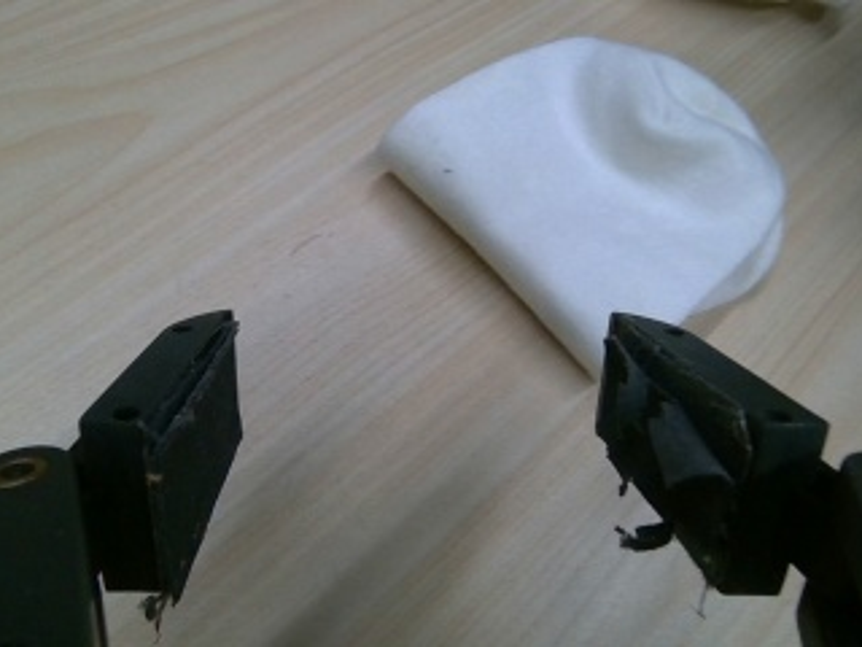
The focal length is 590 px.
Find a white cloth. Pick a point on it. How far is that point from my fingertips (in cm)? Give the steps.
Where the fingertips would meet: pixel (421, 362), depth ~ 11.4 cm
White cloth: pixel (583, 155), depth ~ 15.4 cm
Ahead = object depth - fingertip depth = 15.4 - 11.4 = 4.0 cm
Right of the fingertips ~ 4.6 cm
Down from the fingertips ~ -5.2 cm
Straight-line distance = sqrt(ahead**2 + right**2 + down**2) = sqrt(4.0**2 + 4.6**2 + (-5.2)**2) = 8.0 cm
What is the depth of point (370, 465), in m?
0.124
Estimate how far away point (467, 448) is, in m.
0.128
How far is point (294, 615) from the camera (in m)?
0.110
